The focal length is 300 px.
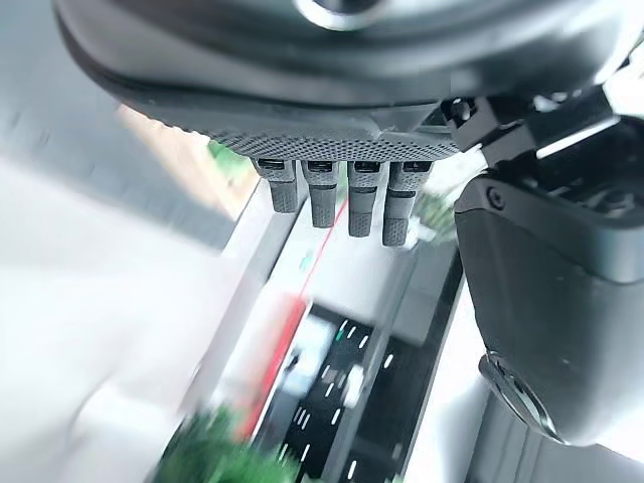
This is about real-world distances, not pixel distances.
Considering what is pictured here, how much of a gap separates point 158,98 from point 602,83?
0.08m

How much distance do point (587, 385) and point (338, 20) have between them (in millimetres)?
88

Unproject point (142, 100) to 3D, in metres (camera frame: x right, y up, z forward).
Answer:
(-0.040, 0.032, 0.065)

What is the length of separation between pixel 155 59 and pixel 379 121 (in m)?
0.04

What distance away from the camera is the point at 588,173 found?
0.06 metres

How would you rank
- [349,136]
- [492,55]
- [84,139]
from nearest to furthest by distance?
[492,55]
[349,136]
[84,139]

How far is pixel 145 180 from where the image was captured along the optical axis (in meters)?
0.63

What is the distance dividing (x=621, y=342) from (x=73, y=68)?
0.60 m

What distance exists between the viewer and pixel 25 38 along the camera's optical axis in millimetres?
336

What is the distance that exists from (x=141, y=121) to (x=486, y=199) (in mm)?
605

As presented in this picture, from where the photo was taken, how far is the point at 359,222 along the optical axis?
0.18 metres

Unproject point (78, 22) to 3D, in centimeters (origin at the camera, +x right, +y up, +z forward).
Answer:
(-4.5, 4.1, 5.4)

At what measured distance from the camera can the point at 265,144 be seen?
0.285ft

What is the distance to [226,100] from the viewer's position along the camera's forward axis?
0.208ft

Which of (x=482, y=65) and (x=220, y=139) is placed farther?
(x=220, y=139)

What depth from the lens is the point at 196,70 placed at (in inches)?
2.26

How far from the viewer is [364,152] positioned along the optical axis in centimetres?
8.5

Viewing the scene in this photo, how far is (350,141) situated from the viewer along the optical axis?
77mm

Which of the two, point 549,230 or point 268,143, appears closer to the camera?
point 549,230

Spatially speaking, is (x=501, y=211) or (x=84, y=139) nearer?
(x=501, y=211)

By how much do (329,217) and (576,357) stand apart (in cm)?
12.9

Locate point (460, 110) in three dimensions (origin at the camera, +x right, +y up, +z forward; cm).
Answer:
(2.4, 2.8, 6.0)

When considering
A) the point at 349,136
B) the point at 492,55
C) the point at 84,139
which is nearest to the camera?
the point at 492,55
